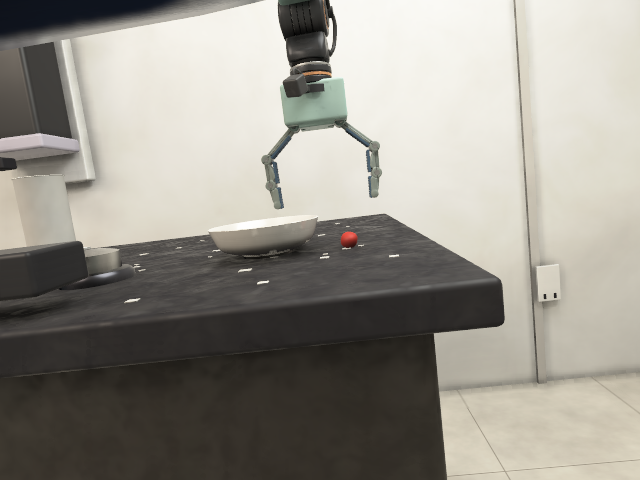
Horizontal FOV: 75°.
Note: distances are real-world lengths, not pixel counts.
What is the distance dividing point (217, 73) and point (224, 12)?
8.06 inches

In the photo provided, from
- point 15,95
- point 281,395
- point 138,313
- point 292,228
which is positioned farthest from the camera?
point 15,95

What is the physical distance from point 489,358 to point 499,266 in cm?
35.3

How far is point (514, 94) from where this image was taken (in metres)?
1.46

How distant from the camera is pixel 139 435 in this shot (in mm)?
473

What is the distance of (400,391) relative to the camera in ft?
1.49

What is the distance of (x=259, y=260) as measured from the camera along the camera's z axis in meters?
0.68

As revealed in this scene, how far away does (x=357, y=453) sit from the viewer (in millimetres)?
466

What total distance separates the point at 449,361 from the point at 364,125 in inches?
36.67

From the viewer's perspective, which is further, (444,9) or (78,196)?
(78,196)

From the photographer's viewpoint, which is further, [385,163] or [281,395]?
[385,163]

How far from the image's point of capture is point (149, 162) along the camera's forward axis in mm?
1533

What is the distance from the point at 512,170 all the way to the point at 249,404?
1347mm

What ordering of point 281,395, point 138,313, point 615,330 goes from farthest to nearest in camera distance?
point 615,330
point 281,395
point 138,313

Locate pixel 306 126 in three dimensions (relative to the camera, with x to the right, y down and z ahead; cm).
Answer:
(-2.0, -17.0, 62.8)

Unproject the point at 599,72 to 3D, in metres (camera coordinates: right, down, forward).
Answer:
(0.955, -0.573, 1.436)

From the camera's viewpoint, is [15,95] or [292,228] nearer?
[292,228]

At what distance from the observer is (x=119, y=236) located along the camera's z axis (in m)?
1.57

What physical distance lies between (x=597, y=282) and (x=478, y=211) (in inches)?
20.06

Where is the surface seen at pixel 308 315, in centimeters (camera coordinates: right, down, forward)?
(-1.1, 7.3, 40.6)

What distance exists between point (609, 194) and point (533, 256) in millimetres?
340

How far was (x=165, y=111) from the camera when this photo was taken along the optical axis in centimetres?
150.7

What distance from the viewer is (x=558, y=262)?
1525 millimetres
